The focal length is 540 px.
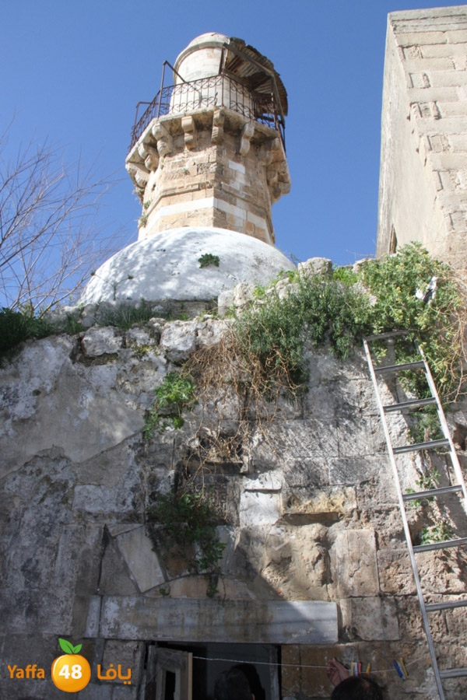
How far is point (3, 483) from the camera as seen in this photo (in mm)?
3857

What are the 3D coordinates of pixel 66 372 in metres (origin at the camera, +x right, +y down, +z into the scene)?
(-1.32, 0.18, 4.25)

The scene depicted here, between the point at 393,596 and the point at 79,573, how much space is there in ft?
6.52

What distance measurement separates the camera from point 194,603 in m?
3.39

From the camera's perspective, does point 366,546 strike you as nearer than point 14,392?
Yes

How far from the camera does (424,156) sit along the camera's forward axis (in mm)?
5047

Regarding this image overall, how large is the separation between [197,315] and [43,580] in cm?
246

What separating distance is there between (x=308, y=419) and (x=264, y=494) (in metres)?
0.62

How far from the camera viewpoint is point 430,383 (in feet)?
12.3

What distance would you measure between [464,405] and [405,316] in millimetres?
755

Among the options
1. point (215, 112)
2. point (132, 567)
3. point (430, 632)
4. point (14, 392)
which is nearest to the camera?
point (430, 632)

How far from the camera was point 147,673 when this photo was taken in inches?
131

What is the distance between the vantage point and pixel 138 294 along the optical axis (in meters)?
5.38

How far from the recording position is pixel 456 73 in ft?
17.7

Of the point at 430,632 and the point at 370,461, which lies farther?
the point at 370,461

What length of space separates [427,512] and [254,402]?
138cm

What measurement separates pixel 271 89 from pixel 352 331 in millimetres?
8070

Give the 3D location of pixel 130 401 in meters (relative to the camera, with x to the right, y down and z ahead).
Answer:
(-0.78, 0.39, 4.08)

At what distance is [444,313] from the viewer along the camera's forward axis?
398cm

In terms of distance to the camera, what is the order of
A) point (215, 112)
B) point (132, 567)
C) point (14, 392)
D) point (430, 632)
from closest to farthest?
point (430, 632)
point (132, 567)
point (14, 392)
point (215, 112)

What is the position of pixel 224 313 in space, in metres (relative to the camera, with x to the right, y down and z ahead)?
(-0.07, -0.30, 4.50)

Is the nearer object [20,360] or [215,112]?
[20,360]

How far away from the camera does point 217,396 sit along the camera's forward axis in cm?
402
